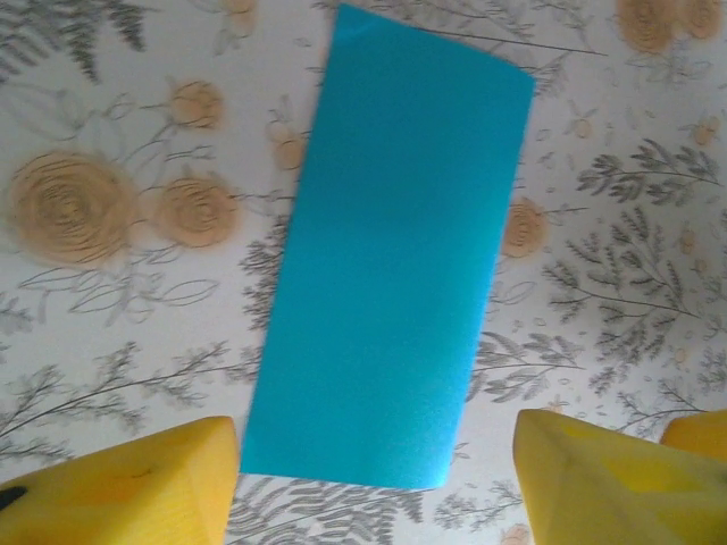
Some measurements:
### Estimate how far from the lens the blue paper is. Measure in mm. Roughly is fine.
Looks like 195 mm.

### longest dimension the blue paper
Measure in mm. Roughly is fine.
I'd put the blue paper at 201 mm.

